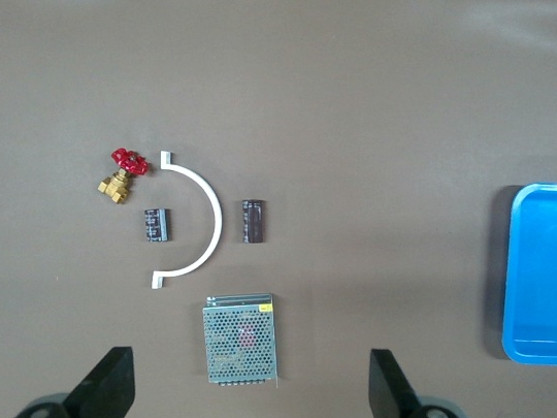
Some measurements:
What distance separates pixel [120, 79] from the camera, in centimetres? 58.5 cm
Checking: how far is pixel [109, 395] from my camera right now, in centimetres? 12.7 cm
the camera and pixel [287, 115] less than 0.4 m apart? no
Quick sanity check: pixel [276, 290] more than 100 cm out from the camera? no
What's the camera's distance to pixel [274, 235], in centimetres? 59.5 cm
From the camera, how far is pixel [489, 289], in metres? 0.601 m
